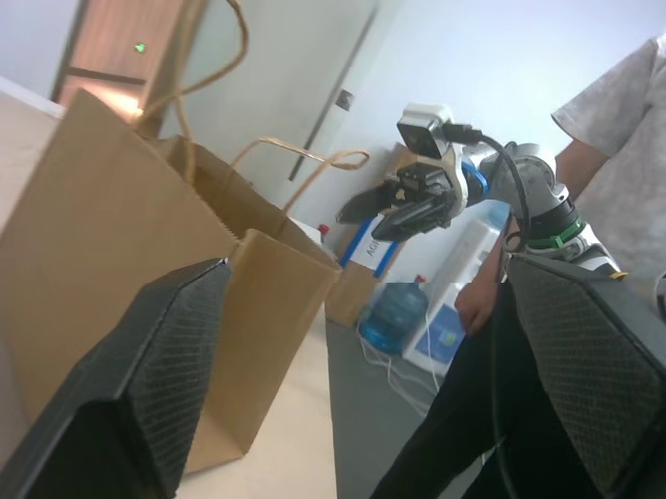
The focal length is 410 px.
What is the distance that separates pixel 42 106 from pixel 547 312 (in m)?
0.825

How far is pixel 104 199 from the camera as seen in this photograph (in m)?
0.225

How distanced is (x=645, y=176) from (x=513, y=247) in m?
0.208

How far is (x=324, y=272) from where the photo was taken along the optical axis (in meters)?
0.235

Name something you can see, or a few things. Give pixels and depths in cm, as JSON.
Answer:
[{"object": "bag", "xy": [105, 230], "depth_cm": 21.9}, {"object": "person", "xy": [614, 125], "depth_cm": 63.5}]

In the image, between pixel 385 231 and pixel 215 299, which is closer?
pixel 215 299

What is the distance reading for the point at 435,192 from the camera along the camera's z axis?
412 millimetres

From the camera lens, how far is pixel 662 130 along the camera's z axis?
1.742 feet

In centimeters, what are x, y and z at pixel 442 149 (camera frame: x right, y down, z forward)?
(10.7, -10.0, 40.0)

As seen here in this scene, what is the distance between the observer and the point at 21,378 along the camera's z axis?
0.228 metres

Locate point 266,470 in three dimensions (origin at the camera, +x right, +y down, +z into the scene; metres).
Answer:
(-0.041, 0.136, 0.253)

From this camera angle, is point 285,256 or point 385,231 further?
point 385,231

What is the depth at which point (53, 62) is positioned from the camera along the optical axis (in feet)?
3.388

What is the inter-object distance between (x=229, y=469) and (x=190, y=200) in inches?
6.36

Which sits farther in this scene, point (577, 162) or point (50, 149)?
point (577, 162)

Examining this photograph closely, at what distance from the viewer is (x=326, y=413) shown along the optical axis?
0.332m

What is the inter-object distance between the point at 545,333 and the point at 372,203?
37.4 cm

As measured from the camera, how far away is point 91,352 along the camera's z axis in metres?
0.061
